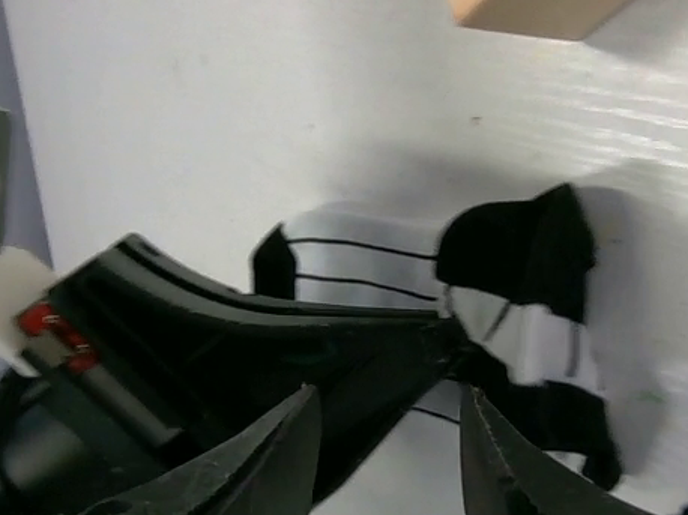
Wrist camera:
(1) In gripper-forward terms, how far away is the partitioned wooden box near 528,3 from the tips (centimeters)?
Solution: Roughly 5.6 cm.
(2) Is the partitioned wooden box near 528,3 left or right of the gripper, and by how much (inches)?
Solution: 1.2 in right to line up with the partitioned wooden box near 528,3.
